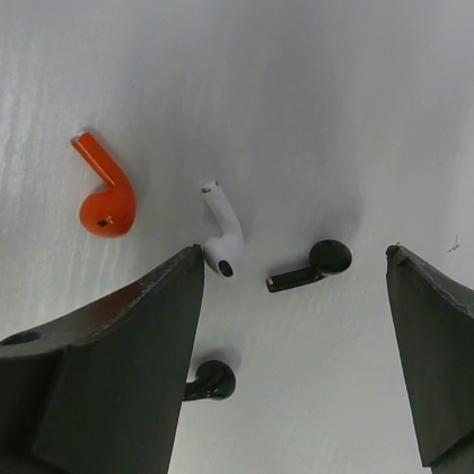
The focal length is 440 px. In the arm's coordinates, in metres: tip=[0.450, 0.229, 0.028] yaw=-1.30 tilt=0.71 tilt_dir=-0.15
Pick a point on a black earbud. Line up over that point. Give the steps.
Black earbud: pixel (331, 257)
Where the gripper would land: (282, 241)
Offset right in the picture ≈ 0.016 m
Offset up in the picture ≈ -0.006 m
Picture right, in the arm's axes = (cos(yaw), sin(yaw)) = (cos(-1.30), sin(-1.30)) = (0.267, -0.964)
Picture up, in the arm's axes = (-sin(yaw), cos(yaw)) = (0.964, 0.267)
Move = offset right * picture right + offset up * picture up = 0.016 * (0.267, -0.964) + (-0.006) * (0.964, 0.267) = (-0.002, -0.017) m
New position = tip + move = (0.450, 0.229) + (-0.002, -0.017) = (0.448, 0.212) m
Length of the move = sqrt((-0.002)^2 + (-0.017)^2) = 0.017 m
Already lined up (within 0.02 m)? 0.017 < 0.02, so yes
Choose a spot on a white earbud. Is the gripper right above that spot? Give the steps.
White earbud: pixel (221, 243)
Where the gripper would land: (282, 241)
Offset right in the picture ≈ -0.023 m
Offset up in the picture ≈ 0.001 m
Picture right, in the arm's axes = (cos(yaw), sin(yaw)) = (cos(-1.30), sin(-1.30)) = (0.267, -0.964)
Picture up, in the arm's axes = (-sin(yaw), cos(yaw)) = (0.964, 0.267)
Move = offset right * picture right + offset up * picture up = -0.023 * (0.267, -0.964) + 0.001 * (0.964, 0.267) = (-0.005, 0.022) m
New position = tip + move = (0.450, 0.229) + (-0.005, 0.022) = (0.445, 0.251) m
Length of the move = sqrt((-0.005)^2 + 0.022^2) = 0.023 m
Lined up (within 0.02 m)? 0.023 >= 0.02, so no
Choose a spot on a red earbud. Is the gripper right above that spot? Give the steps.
Red earbud: pixel (104, 200)
Where the gripper would land: (282, 241)
Offset right in the picture ≈ -0.057 m
Offset up in the picture ≈ 0.021 m
Picture right, in the arm's axes = (cos(yaw), sin(yaw)) = (cos(-1.30), sin(-1.30)) = (0.267, -0.964)
Picture up, in the arm's axes = (-sin(yaw), cos(yaw)) = (0.964, 0.267)
Move = offset right * picture right + offset up * picture up = -0.057 * (0.267, -0.964) + 0.021 * (0.964, 0.267) = (0.005, 0.061) m
New position = tip + move = (0.450, 0.229) + (0.005, 0.061) = (0.455, 0.290) m
Length of the move = sqrt(0.005^2 + 0.061^2) = 0.061 m
Lined up (within 0.02 m)? 0.061 >= 0.02, so no
